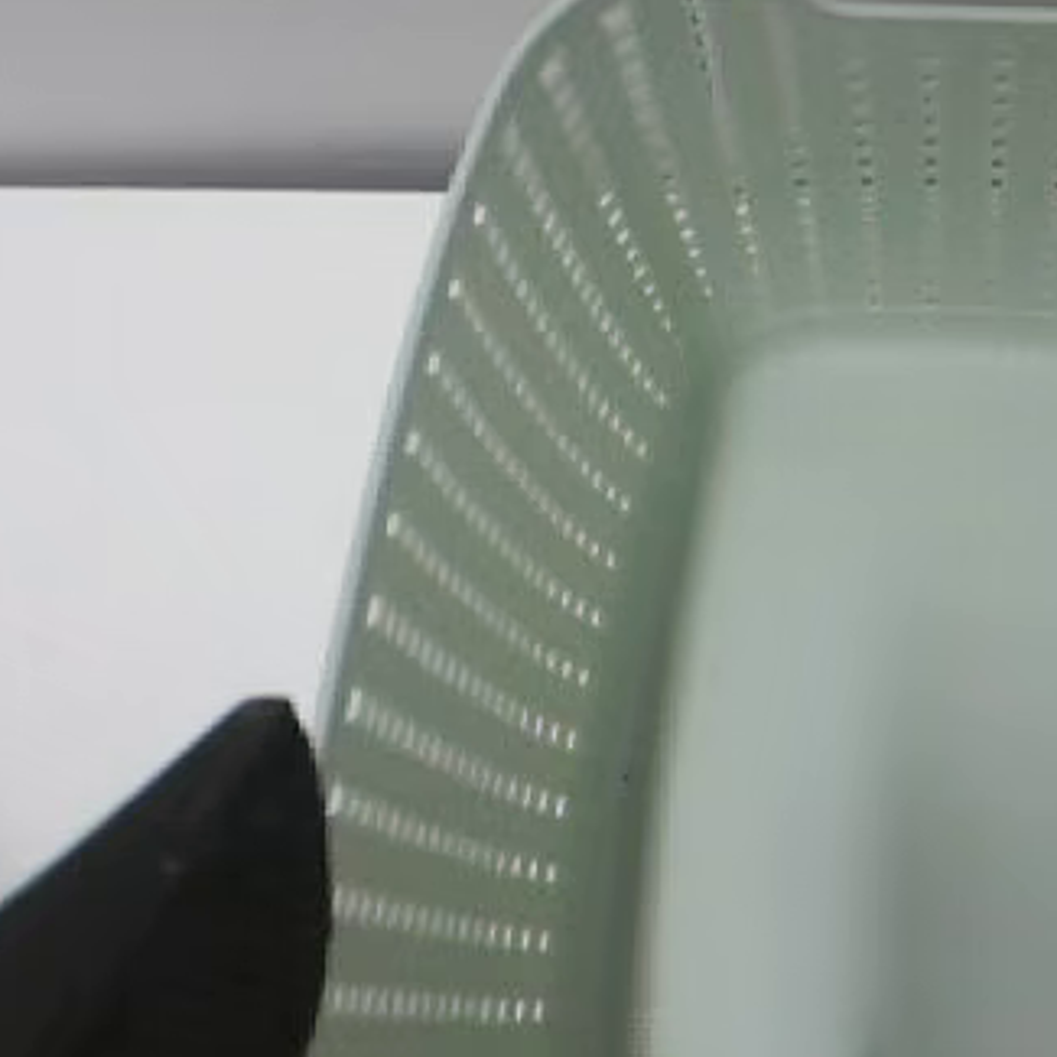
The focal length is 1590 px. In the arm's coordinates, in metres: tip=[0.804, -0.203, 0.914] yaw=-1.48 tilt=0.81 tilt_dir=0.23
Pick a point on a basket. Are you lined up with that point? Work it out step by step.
Basket: at (909, 375)
Spot straight below the gripper: (834, 961)
Gap right in the image ≈ 0.017 m
Gap up in the image ≈ 0.097 m
Image right, in the arm's axes = (cos(yaw), sin(yaw)) = (cos(-1.48), sin(-1.48)) = (0.091, -0.996)
Image up, in the arm's axes = (-sin(yaw), cos(yaw)) = (0.996, 0.091)
Move = gap right * image right + gap up * image up = 0.017 * (0.091, -0.996) + 0.097 * (0.996, 0.091) = (0.098, -0.008) m
Goal = tip + move = (0.804, -0.203) + (0.098, -0.008) = (0.902, -0.211) m
Length of the move = sqrt(0.098^2 + (-0.008)^2) = 0.098 m
Lined up (within 0.02 m)? 0.098 >= 0.02, so no
